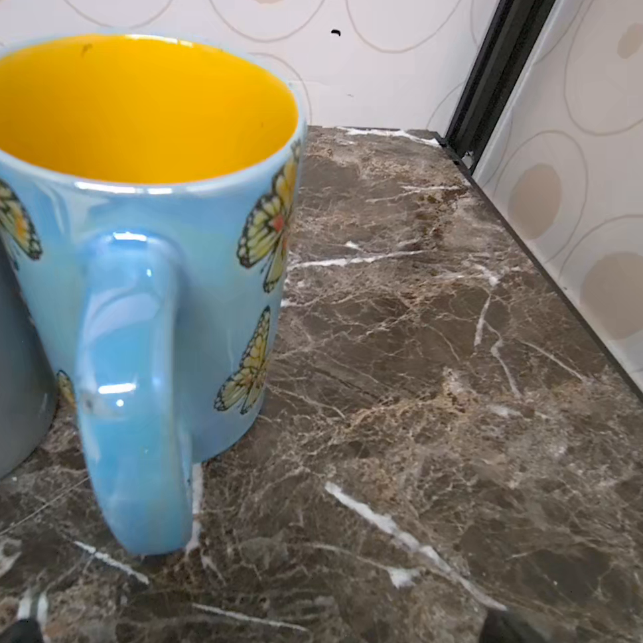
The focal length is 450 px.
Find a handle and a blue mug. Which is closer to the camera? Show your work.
Handle: pixel (135, 438), depth: about 8.4 cm
Blue mug: pixel (135, 140), depth: about 14.6 cm
Depths: 8.4 < 14.6
Closer to the camera: handle
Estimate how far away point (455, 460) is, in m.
0.197
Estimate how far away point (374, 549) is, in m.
0.170
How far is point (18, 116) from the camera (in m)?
0.119
